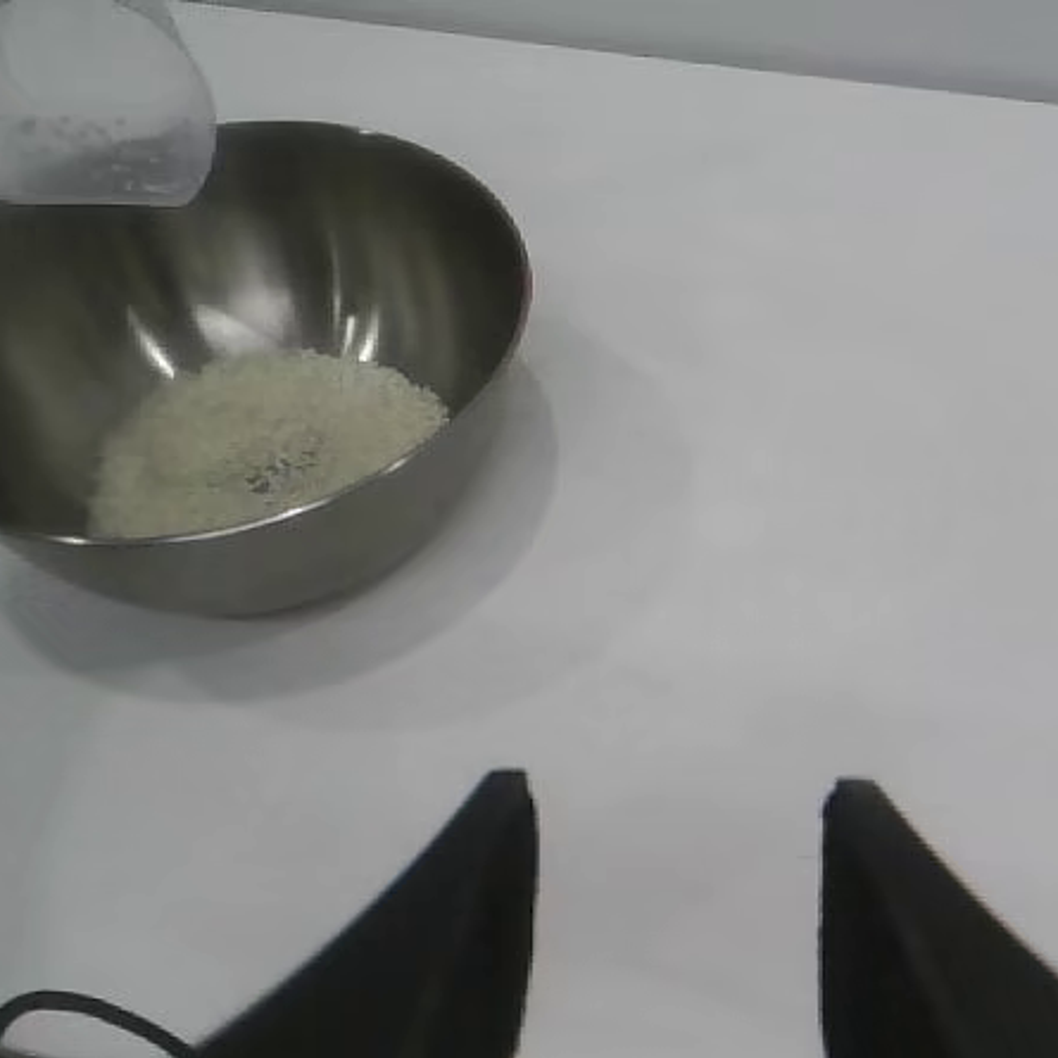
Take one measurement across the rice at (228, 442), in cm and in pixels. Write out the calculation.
Real span ≈ 11.8 cm
Opposite edges: (95, 485), (412, 384)
Apparent span = √((412 − 95)² + (485 − 384)²) = 333 px
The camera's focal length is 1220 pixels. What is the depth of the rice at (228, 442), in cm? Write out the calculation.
Distance = focal length × real span ÷ apparent span = 1220 × 11.8 ÷ 333 = 43.2 cm
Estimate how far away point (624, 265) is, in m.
0.539
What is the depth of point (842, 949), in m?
0.108
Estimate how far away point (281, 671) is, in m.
0.395
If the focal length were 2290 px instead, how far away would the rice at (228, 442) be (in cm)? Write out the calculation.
Distance = focal length × real span ÷ apparent span = 2290 × 11.8 ÷ 333 = 81.1 cm
